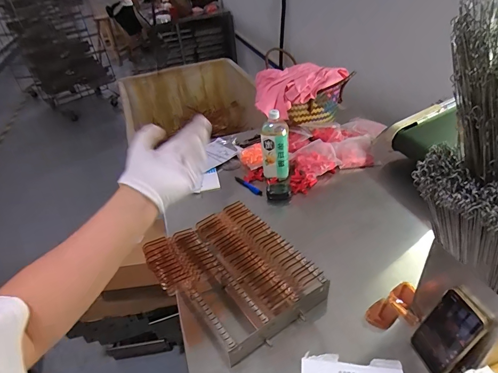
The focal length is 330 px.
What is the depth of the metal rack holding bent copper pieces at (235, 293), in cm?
71.7
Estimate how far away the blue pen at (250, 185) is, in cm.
104.8
